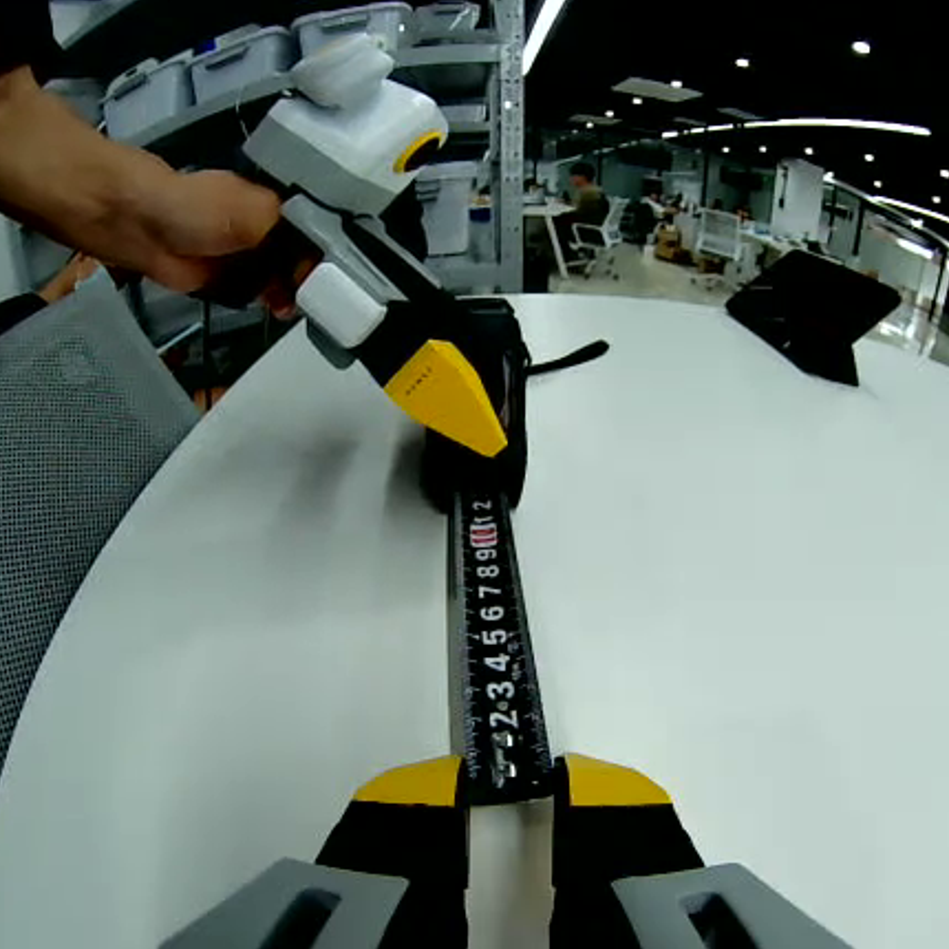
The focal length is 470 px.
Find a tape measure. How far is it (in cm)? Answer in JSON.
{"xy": [504, 747], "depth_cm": 11.2}
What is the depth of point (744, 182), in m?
3.913
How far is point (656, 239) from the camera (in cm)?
418.8
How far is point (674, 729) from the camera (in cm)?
13.7
